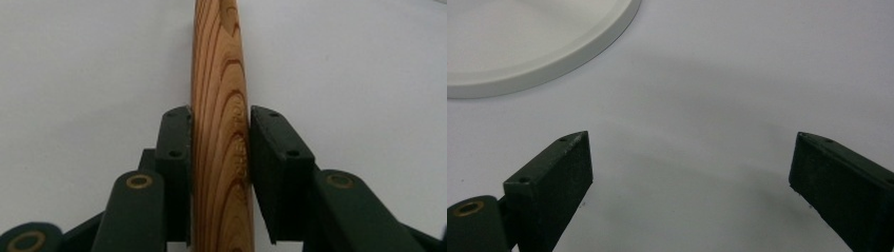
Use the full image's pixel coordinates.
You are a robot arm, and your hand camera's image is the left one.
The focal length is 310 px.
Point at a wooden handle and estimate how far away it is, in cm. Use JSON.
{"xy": [221, 87], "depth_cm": 9.5}
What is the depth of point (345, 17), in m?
0.141
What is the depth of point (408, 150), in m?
0.127
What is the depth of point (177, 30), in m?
0.137
